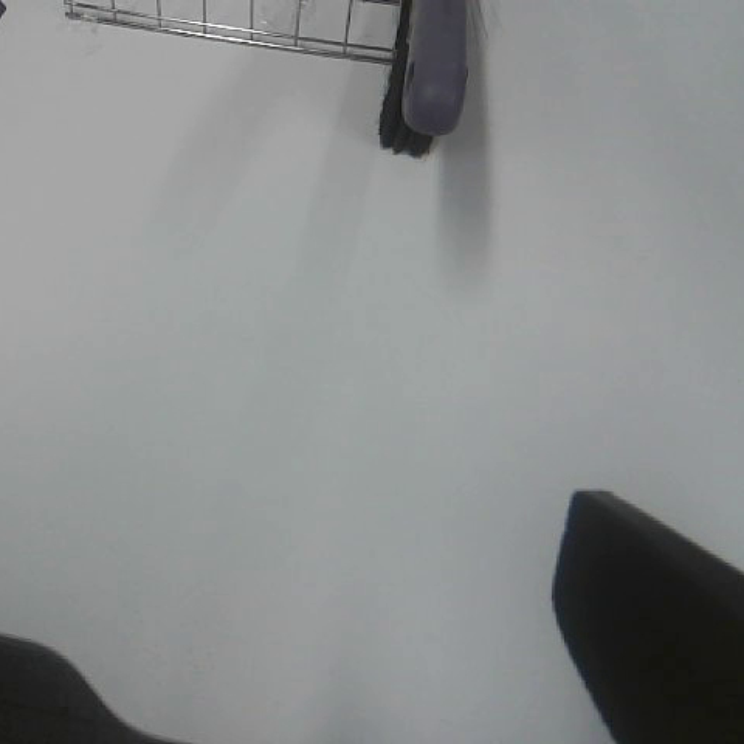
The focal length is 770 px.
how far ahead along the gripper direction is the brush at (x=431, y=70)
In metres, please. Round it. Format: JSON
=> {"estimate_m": 0.28}
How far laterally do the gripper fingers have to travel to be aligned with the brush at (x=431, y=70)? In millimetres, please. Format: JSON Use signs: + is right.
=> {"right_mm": 81}
